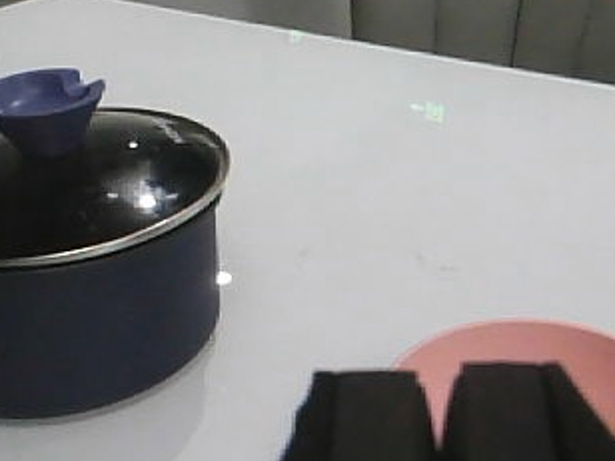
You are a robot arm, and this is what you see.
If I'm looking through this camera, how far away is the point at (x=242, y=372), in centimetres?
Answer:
About 51.8 centimetres
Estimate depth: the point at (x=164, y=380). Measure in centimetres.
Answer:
About 51.3 centimetres
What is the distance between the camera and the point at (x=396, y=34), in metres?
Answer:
About 1.439 metres
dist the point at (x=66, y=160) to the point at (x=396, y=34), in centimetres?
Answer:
About 100.1 centimetres
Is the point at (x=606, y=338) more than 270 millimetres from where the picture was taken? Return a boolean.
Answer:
True
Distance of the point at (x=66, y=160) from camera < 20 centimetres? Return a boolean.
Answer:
False
